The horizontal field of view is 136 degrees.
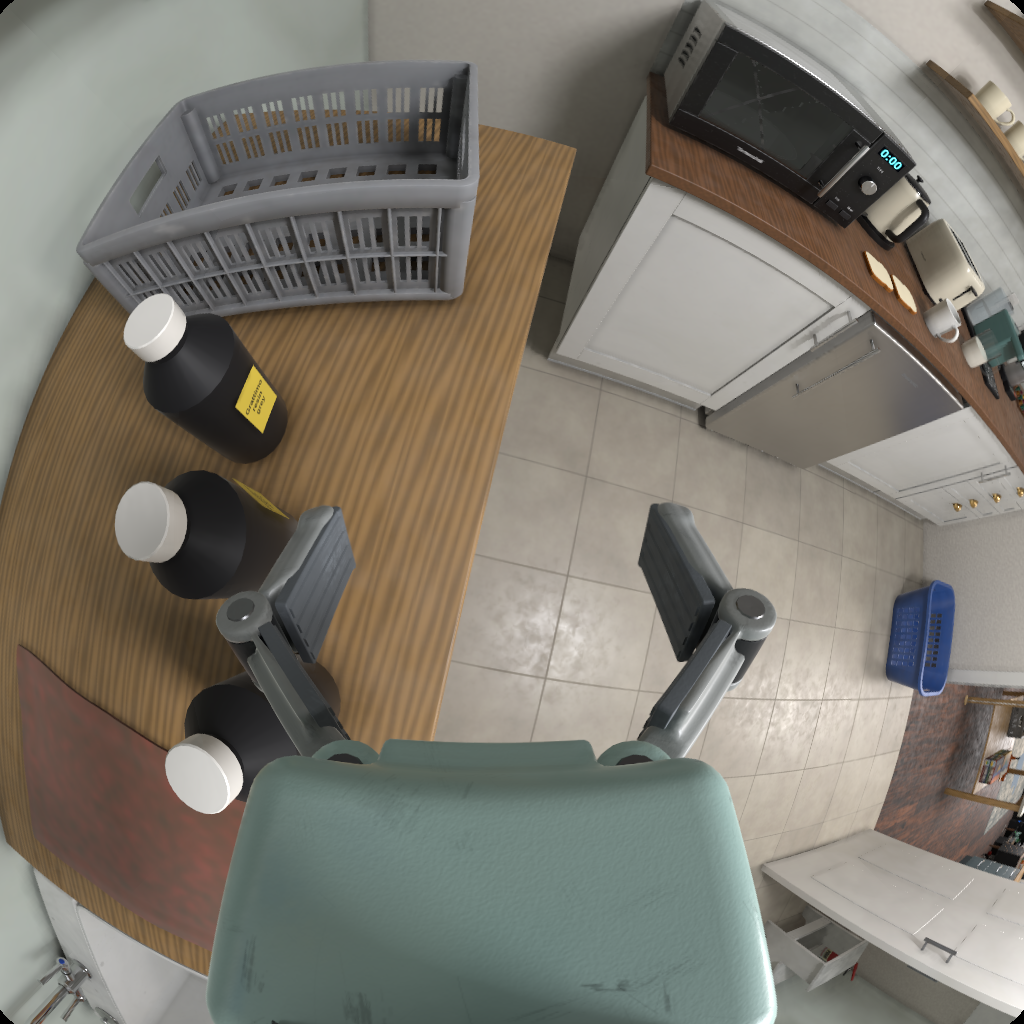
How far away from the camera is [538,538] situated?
4.368 ft

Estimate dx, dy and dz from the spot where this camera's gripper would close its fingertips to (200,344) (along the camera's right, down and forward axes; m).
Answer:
(-0.204, -0.120, 0.085)

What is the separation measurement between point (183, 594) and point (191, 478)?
0.073 meters

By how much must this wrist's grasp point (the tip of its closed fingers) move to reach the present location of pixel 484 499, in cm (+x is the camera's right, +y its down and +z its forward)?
(-2.0, -1.9, 26.7)

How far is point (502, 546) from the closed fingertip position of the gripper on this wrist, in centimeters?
117.6

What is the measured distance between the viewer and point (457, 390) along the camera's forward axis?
416 mm

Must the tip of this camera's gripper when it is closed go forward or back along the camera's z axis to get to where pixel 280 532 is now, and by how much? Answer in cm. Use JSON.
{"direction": "forward", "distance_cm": 15.9}

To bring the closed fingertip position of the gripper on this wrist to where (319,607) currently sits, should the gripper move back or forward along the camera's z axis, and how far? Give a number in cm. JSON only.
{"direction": "back", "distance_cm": 2.7}

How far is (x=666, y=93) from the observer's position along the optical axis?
621 millimetres

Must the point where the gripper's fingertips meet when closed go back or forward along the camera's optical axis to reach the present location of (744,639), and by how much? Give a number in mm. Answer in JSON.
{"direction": "back", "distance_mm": 50}

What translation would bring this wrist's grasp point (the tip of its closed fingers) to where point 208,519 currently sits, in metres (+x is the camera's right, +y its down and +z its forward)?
(-0.171, -0.003, 0.072)

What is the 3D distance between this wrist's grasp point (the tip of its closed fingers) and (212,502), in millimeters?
190

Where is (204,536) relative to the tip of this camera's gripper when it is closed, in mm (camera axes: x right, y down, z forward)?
(-172, 7, 68)

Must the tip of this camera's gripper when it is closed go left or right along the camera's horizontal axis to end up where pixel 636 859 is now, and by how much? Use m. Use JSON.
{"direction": "right", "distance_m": 0.020}

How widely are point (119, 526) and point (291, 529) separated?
0.166 metres

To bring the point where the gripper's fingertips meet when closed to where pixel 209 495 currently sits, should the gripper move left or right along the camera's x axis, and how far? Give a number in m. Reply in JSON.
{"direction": "left", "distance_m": 0.177}

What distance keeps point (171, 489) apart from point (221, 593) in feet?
0.241

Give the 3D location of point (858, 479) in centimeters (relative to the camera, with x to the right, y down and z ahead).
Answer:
(167.3, -15.7, 160.6)

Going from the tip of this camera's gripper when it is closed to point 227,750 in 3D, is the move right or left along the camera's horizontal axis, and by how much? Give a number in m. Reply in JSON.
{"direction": "left", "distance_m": 0.146}

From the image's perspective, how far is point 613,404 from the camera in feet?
4.788
